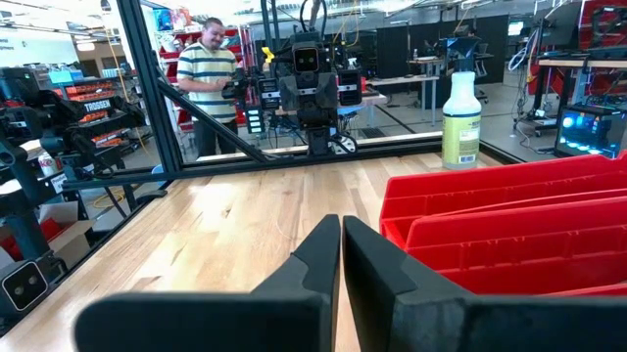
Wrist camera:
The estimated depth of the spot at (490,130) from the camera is four hundred centimetres.
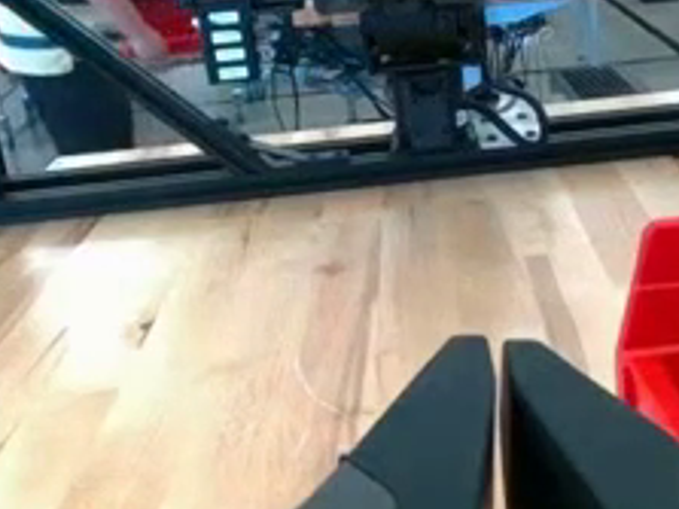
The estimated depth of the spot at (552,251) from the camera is sixty centimetres.
